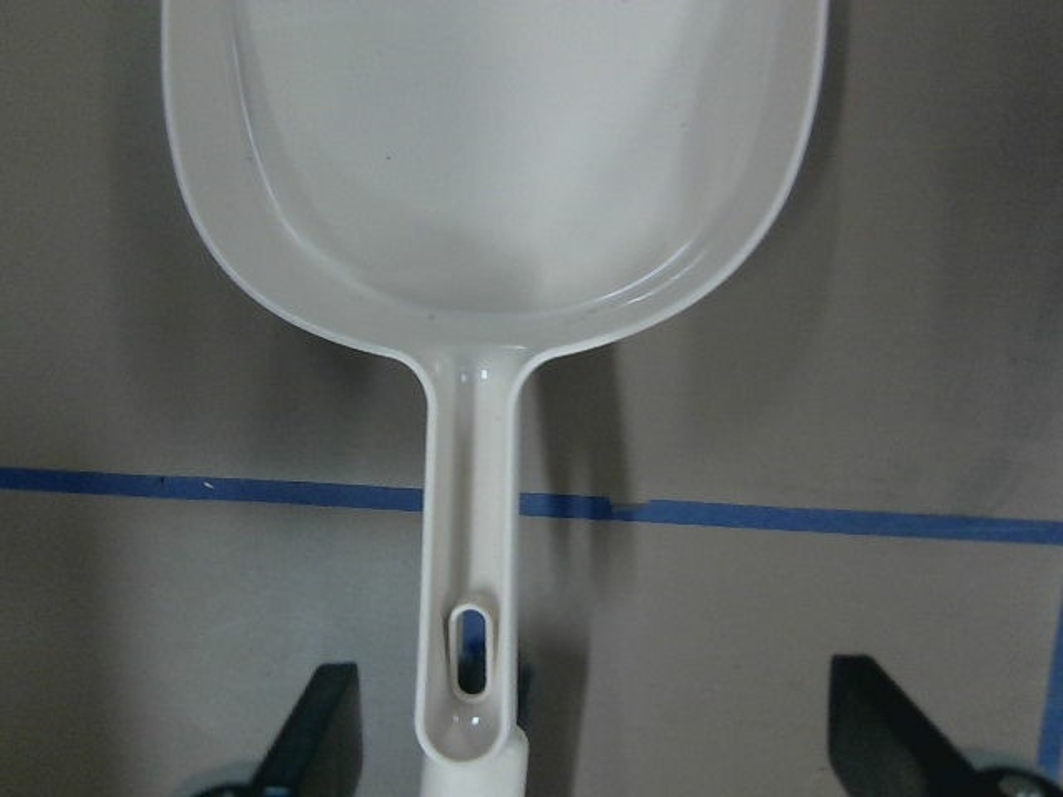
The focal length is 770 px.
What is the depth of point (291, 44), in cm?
30.0
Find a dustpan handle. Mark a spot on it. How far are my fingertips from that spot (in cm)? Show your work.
Where the fingertips would meet: pixel (592, 678), depth ≈ 16.0 cm
Dustpan handle: pixel (452, 581), depth ≈ 23.3 cm
Ahead = object depth − fingertip depth = 23.3 − 16.0 = 7.3 cm
Right of the fingertips ≈ -3.7 cm
Down from the fingertips ≈ -0.3 cm
Straight-line distance = √(ahead² + right² + down²) = √(7.3² + (-3.7)² + (-0.3)²) = 8.2 cm
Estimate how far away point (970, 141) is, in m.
0.306
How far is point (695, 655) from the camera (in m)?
0.329
